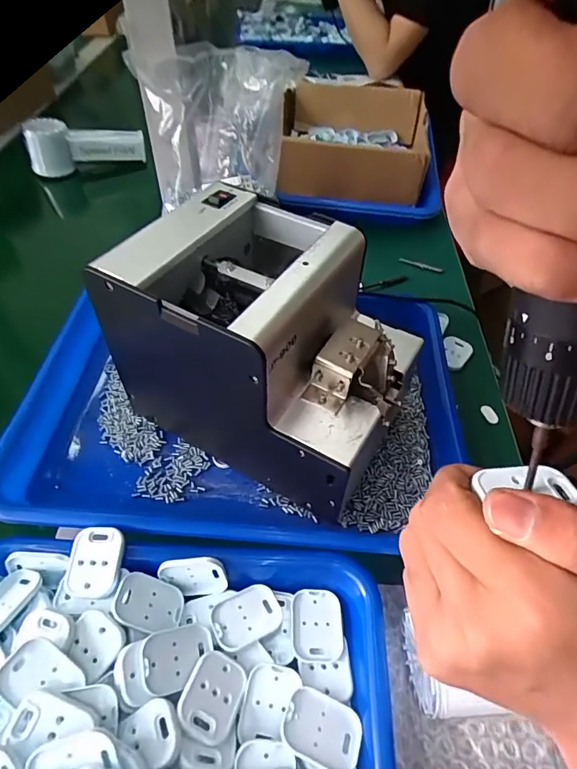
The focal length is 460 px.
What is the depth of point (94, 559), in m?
0.267
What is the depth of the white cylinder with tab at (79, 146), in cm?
60.6
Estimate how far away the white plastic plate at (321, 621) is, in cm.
27.0
